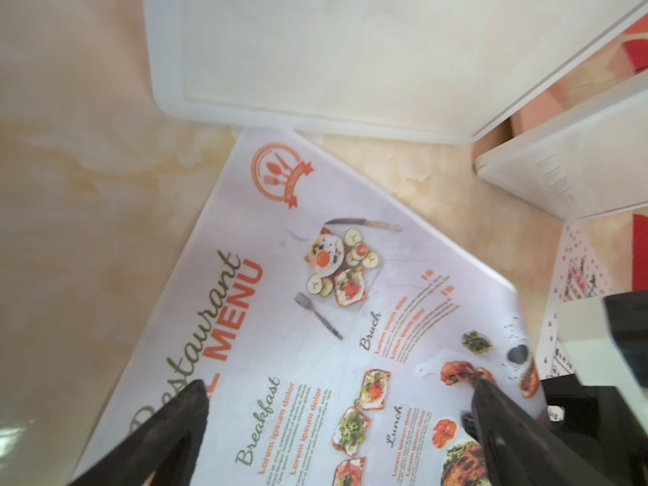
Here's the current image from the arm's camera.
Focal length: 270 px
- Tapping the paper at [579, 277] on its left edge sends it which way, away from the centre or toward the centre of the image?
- away from the centre
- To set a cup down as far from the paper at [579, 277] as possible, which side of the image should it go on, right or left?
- left
